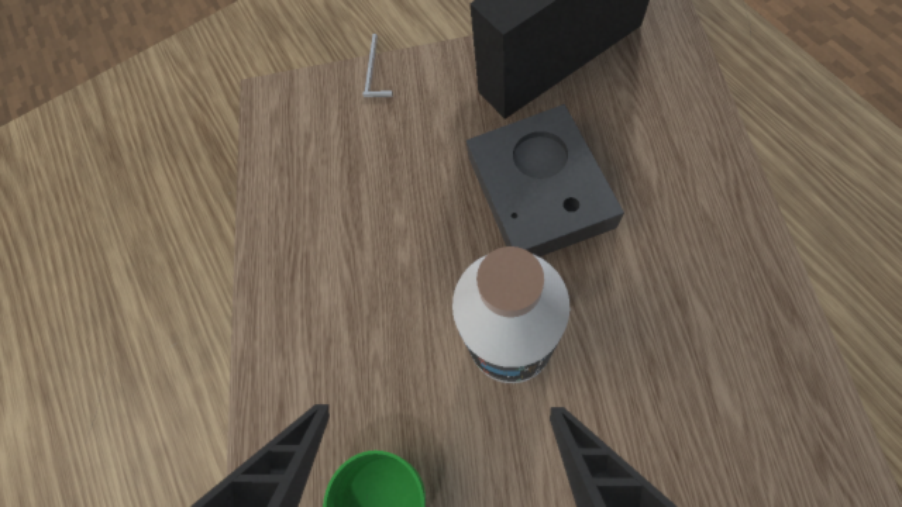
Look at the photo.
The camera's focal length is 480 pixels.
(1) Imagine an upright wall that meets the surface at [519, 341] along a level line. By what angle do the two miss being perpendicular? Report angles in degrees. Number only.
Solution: 59
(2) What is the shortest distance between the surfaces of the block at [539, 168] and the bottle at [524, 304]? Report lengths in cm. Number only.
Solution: 3
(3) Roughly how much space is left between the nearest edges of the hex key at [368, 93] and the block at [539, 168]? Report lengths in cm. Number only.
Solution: 10
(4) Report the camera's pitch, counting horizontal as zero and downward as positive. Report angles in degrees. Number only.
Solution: 69
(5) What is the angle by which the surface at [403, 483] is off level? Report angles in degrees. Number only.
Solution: 0
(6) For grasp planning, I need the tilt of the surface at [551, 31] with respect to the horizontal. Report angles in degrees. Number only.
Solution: 90
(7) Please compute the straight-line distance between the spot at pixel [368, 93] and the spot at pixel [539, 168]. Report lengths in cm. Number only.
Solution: 18
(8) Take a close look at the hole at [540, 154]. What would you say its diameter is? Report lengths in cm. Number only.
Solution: 4
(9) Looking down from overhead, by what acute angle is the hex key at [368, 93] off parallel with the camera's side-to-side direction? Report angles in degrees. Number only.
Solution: 87
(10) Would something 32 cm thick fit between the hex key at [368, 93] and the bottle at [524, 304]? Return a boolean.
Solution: false
